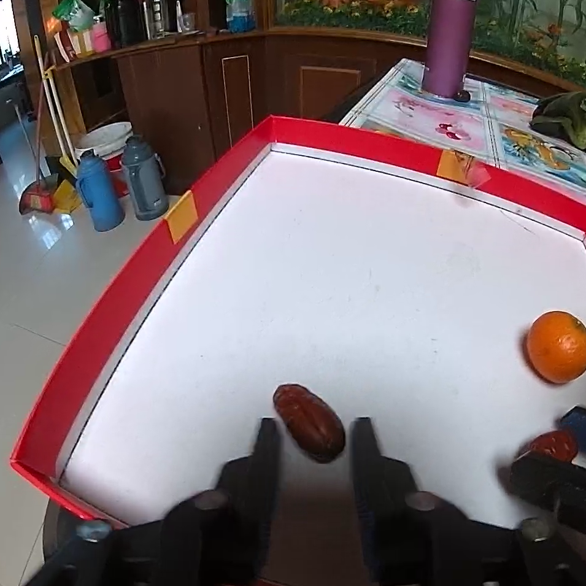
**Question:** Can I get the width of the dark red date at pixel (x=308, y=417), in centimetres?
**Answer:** Best guess: 1.6 centimetres.

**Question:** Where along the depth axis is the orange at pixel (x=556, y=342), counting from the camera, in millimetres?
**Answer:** The depth is 133 millimetres.

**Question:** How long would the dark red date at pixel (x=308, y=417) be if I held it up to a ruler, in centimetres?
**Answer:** That's around 3.0 centimetres.

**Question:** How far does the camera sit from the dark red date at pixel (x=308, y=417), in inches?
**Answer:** The camera is 4.7 inches from the dark red date at pixel (x=308, y=417).

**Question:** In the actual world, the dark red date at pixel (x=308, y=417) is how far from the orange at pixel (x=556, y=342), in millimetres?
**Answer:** Close to 106 millimetres.

